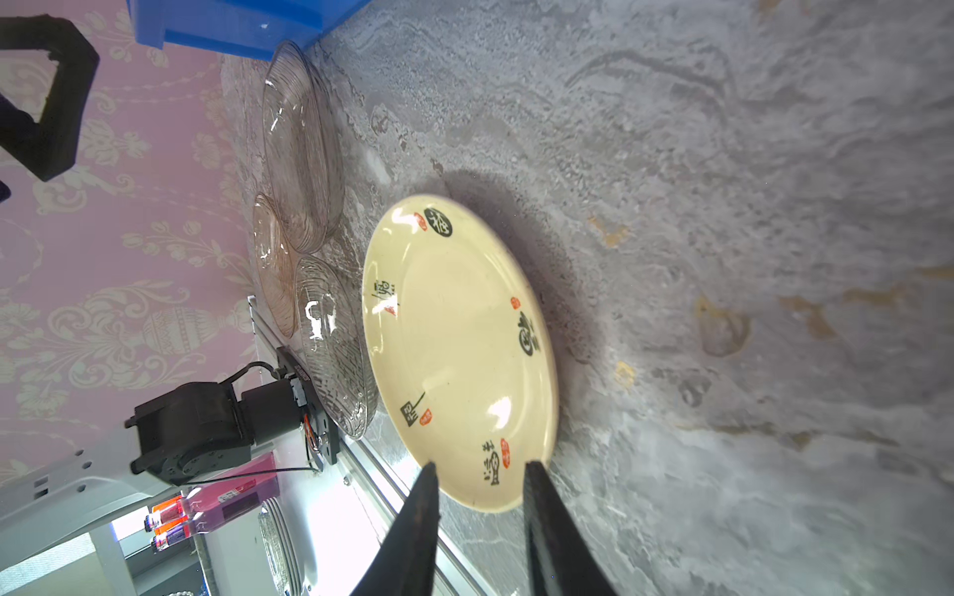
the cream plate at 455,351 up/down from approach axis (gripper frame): down: 25 mm
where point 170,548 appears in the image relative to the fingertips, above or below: below
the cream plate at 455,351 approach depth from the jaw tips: 93 mm
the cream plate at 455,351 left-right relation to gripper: left
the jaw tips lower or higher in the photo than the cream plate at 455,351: lower
